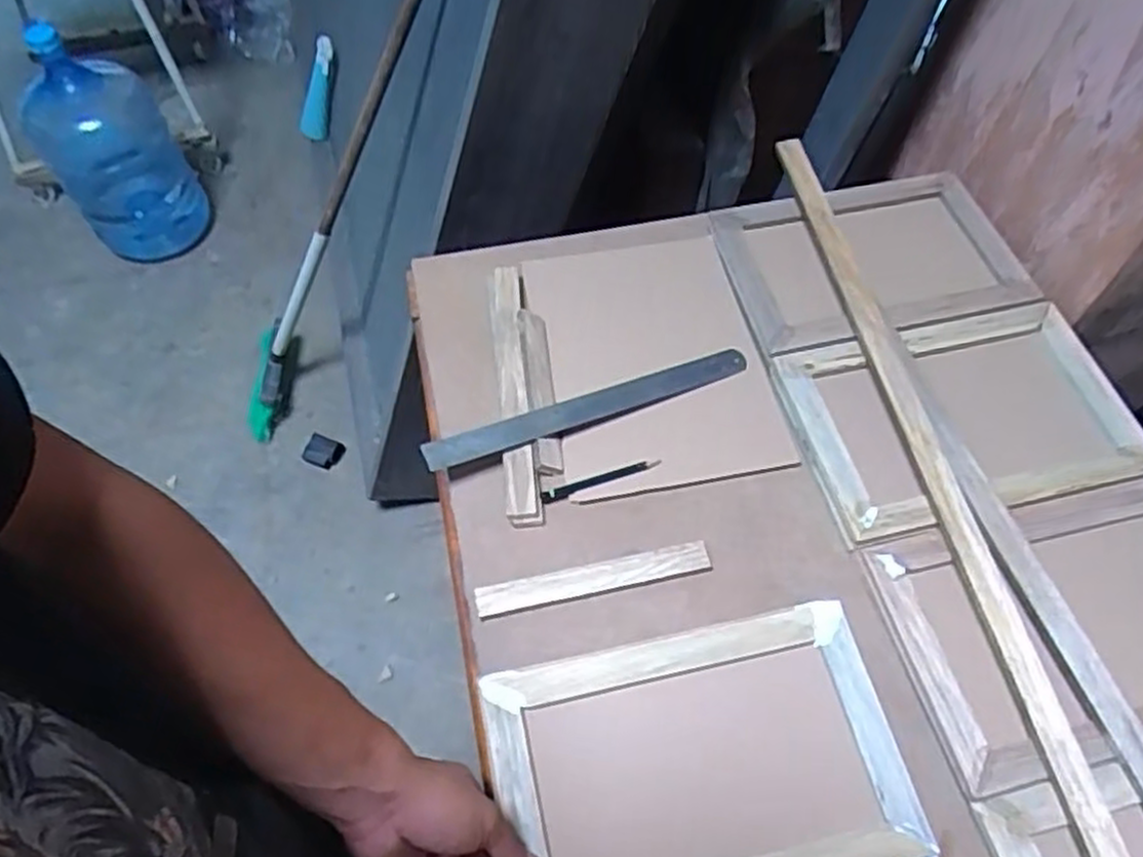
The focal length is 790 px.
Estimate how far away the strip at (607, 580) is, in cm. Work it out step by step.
Edge pixels: (473, 605), (708, 555)
True size across the view ~ 20.1 cm
Size in pixels = sqrt((708 - 473)**2 + (605 - 555)**2) = 240 px
Distance = focal length * true size / size in pixels = 790 * 20.1 / 240 = 66.2 cm
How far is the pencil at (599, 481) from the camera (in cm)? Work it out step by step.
Edge pixels: (541, 499), (659, 462)
True size across the view ~ 11.1 cm
Size in pixels = sqrt((659 - 541)**2 + (499 - 462)**2) = 124 px
Distance = focal length * true size / size in pixels = 790 * 11.1 / 124 = 70.7 cm
